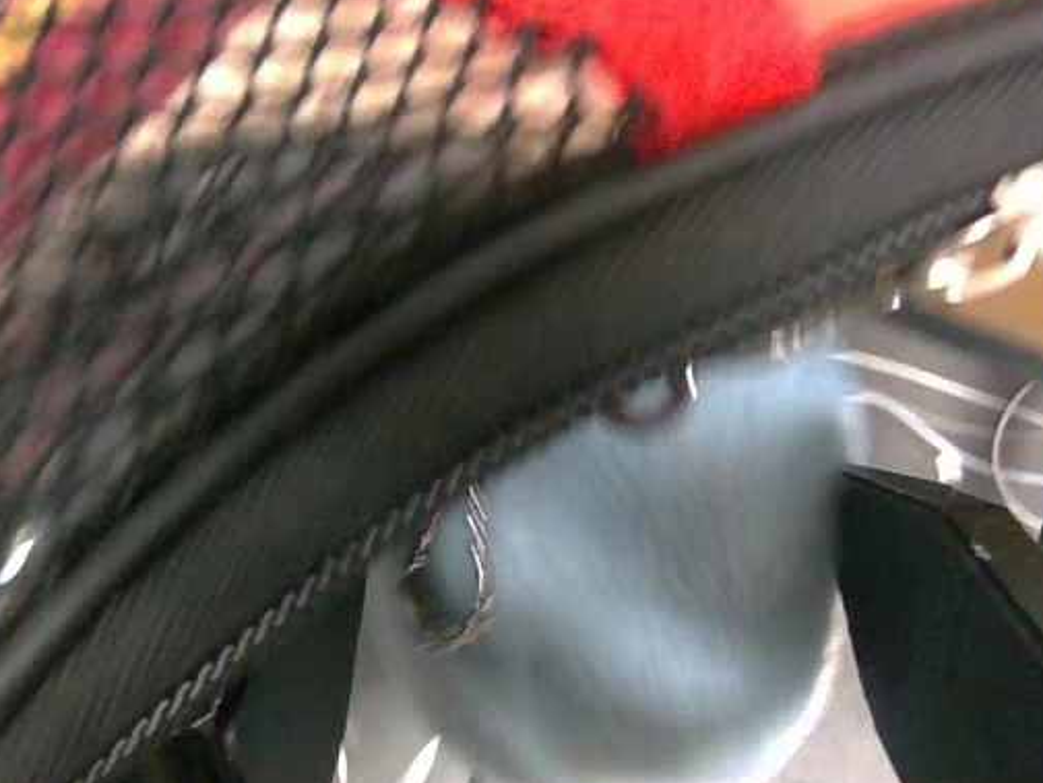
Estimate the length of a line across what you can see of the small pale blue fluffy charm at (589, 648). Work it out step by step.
Actual span ≈ 5.2 cm
Endpoints: (445, 738), (835, 498)
Span in pixels = √((835 - 445)² + (738 - 498)²) = 458 px
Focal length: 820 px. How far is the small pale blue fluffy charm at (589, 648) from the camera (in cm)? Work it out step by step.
Distance = focal length × actual span / span in pixels = 820 × 5.2 / 458 = 9.3 cm
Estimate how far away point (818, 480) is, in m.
0.090
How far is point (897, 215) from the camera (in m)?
0.059
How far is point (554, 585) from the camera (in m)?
0.088
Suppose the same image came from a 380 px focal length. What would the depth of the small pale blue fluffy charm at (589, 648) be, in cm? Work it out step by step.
Distance = focal length × actual span / span in pixels = 380 × 5.2 / 458 = 4.3 cm
